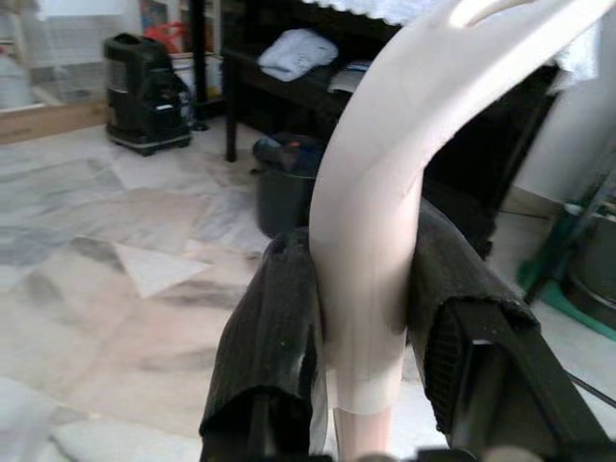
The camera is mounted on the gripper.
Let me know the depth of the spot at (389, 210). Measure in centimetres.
roughly 6.3 centimetres
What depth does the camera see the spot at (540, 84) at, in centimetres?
roughly 96.1 centimetres
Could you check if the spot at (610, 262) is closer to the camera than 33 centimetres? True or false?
false
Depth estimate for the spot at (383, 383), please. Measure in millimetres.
roughly 95 millimetres
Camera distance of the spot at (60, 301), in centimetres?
roughly 92.6 centimetres
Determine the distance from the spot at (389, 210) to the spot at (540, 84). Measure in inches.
roughly 44.0 inches
